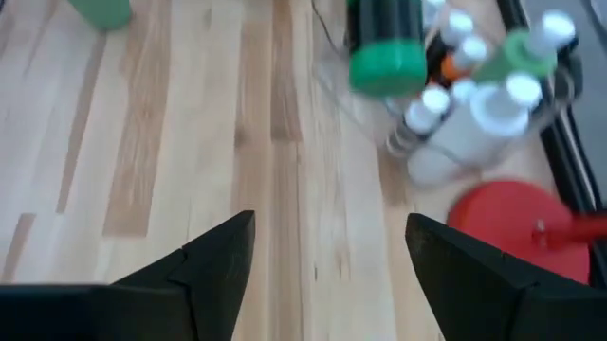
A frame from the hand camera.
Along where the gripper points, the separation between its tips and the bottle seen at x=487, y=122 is 14.3cm.
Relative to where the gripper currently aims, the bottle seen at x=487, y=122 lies 13.4cm right and 0.7cm up.
